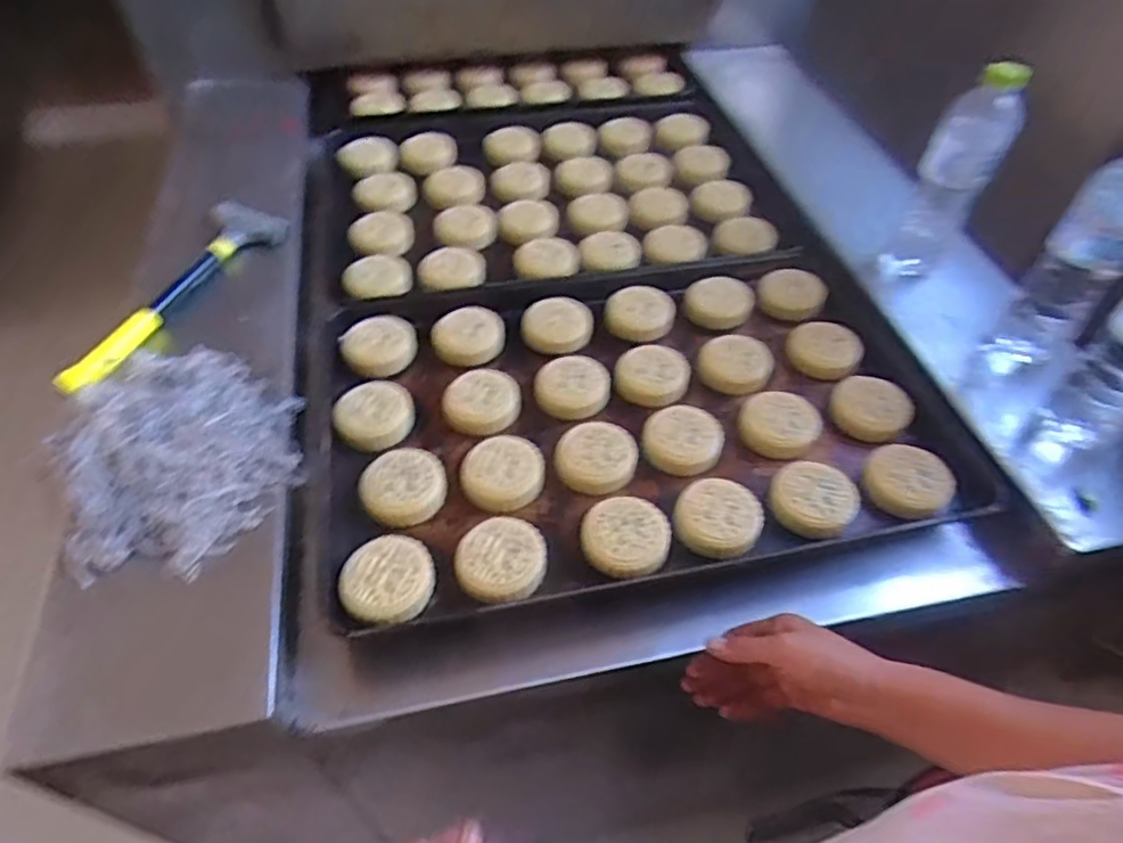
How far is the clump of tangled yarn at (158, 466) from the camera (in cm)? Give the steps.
Edges: (52, 466), (300, 467)
Actual size ≈ 21.4 cm
Size in the image = √((300 − 52)² + (467 − 466)²) = 248 px
Focal length ≈ 690 px
Distance = focal length × actual size ÷ size in the image = 690 × 21.4 ÷ 248 = 59.5 cm
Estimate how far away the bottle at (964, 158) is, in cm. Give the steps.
Edges: (1017, 61), (887, 282)
Actual size ≈ 28.5 cm
Size in the image = √((1017 − 887)² + (282 − 61)²) = 256 px
Distance = focal length × actual size ÷ size in the image = 690 × 28.5 ÷ 256 = 76.8 cm
